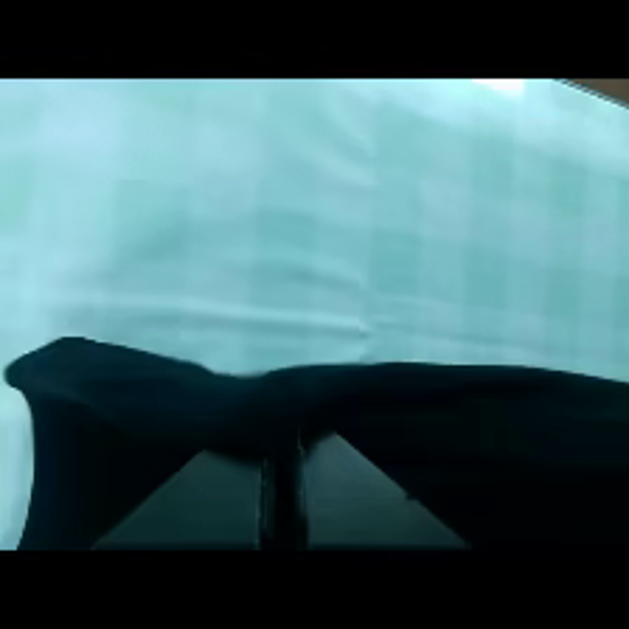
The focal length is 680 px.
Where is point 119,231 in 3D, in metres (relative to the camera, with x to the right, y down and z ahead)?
(-0.083, -0.045, 0.323)

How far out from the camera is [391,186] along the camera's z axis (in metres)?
0.403

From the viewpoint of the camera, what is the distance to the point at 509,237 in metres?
0.450

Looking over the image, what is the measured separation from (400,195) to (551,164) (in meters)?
0.137

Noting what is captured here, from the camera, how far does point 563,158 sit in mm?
476

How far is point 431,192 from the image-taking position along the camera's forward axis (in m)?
0.418

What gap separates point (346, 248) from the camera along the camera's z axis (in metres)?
0.387

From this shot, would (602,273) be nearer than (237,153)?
No

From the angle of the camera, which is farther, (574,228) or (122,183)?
(574,228)

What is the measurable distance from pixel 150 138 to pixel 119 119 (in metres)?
0.017

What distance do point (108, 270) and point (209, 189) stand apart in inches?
2.68

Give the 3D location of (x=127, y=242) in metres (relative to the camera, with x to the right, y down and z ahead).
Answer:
(-0.080, -0.040, 0.325)

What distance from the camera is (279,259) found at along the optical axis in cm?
36.5

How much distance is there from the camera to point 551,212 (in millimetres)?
470

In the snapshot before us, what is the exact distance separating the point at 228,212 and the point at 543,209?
0.776 ft

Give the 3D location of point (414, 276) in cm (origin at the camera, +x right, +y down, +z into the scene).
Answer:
(7.3, -3.0, 41.0)

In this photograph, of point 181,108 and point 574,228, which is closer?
point 181,108

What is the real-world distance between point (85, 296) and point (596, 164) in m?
0.380

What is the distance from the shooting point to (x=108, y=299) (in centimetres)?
31.9

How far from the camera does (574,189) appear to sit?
48.1 cm

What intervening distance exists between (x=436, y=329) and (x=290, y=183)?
13.0 centimetres
